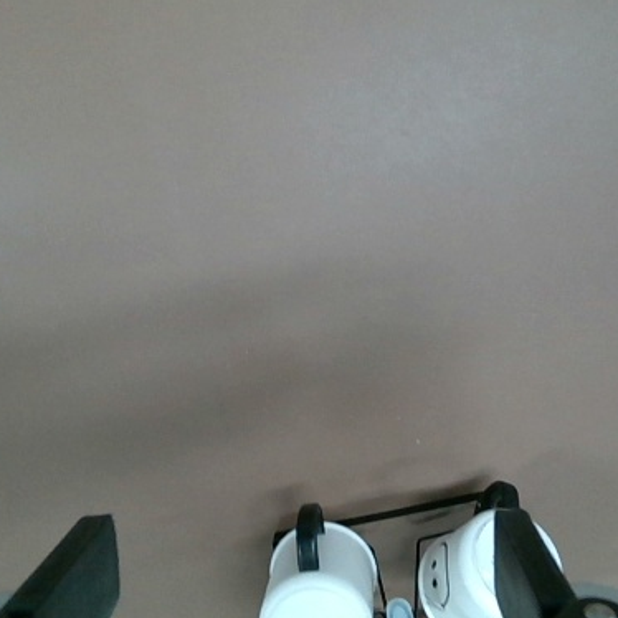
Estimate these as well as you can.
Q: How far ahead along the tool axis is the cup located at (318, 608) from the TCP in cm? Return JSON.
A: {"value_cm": 29}
